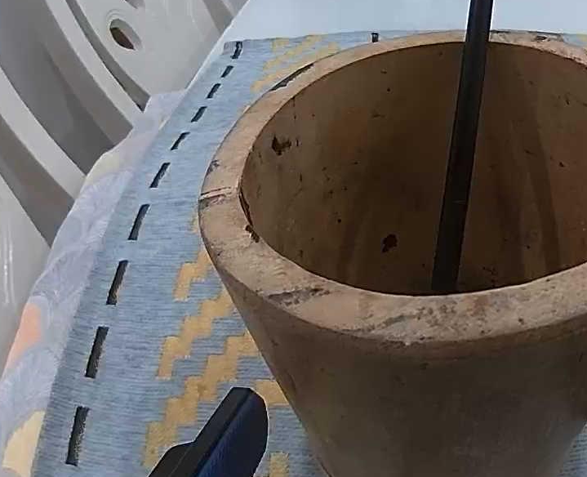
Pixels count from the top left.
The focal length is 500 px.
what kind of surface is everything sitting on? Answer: a table with patterned cloth
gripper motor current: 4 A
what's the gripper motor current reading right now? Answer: the gripper motor current is 4 A.
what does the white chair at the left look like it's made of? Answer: white plastic
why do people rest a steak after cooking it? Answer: resting lets the juices settle back into the meat so less runs out when you cut it.
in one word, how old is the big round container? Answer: unknown
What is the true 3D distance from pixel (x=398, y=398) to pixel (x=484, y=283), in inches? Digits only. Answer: 4
